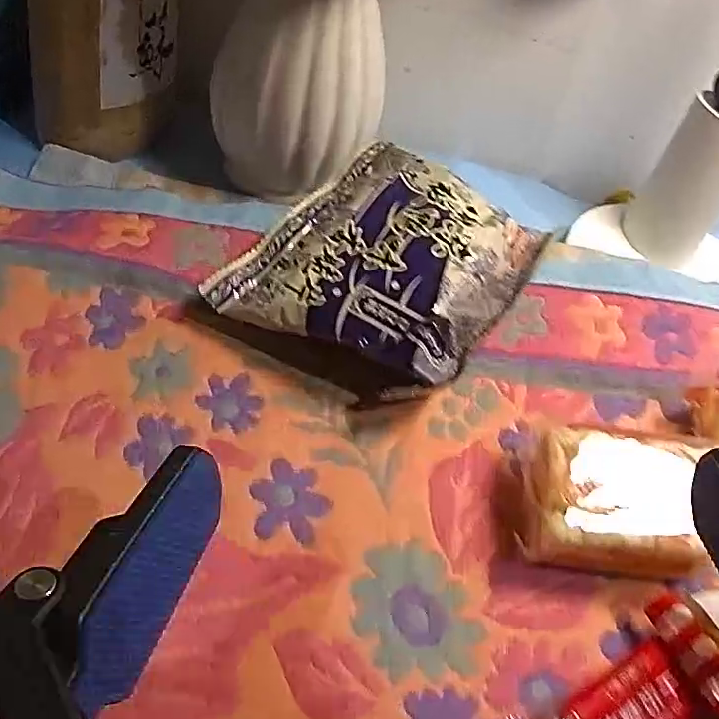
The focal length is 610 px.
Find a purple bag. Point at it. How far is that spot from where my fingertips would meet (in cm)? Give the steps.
Where the fingertips would meet: at (446, 441), depth ≈ 13.1 cm
Purple bag: at (380, 268), depth ≈ 22.4 cm
Forward = object depth − fingertip depth = 22.4 − 13.1 = 9.3 cm
Right of the fingertips ≈ -2.5 cm
Down from the fingertips ≈ -4.0 cm
Distance = √(forward² + right² + down²) = √(9.3² + (-2.5)² + (-4.0)²) = 10.4 cm
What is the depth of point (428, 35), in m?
0.35
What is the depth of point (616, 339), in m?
0.28
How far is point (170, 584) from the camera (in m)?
0.08
